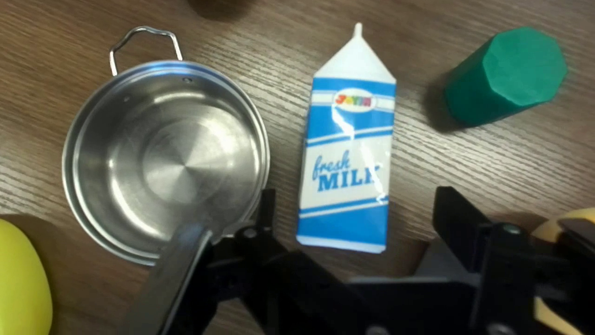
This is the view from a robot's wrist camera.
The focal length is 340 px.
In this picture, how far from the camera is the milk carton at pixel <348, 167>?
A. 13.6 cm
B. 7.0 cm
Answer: A
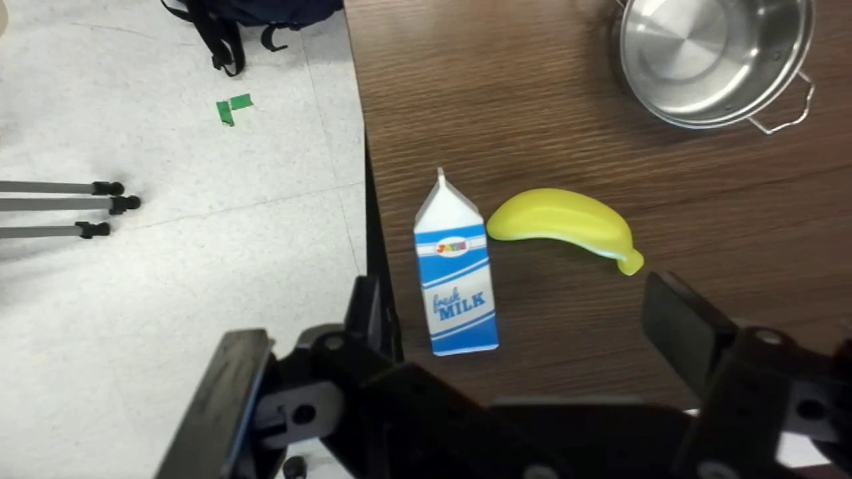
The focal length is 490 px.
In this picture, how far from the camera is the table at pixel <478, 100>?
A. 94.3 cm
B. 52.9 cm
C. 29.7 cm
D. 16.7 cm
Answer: C
